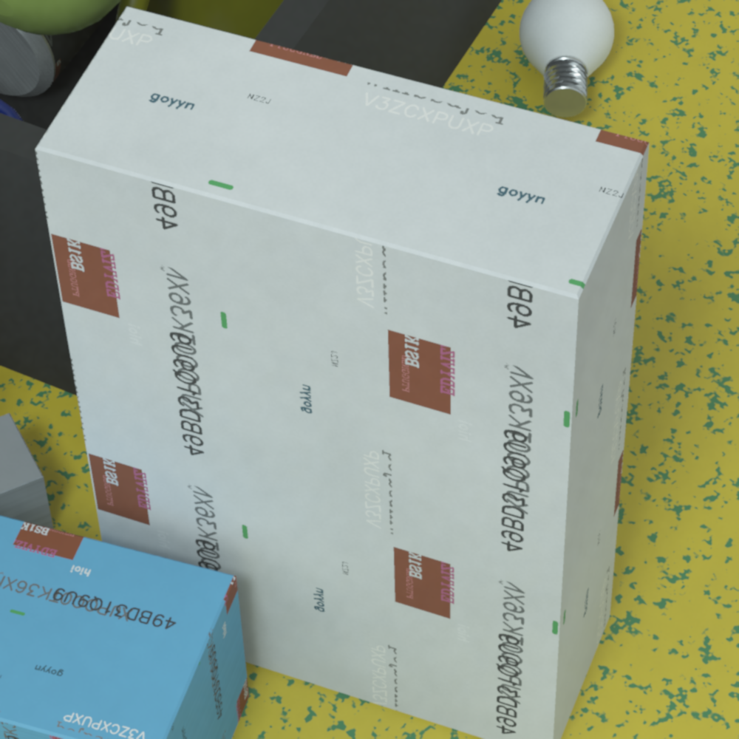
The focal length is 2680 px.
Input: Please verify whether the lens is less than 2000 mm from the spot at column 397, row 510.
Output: yes
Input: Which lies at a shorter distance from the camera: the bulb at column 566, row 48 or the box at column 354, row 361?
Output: box
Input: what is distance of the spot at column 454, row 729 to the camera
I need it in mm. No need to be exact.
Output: 862
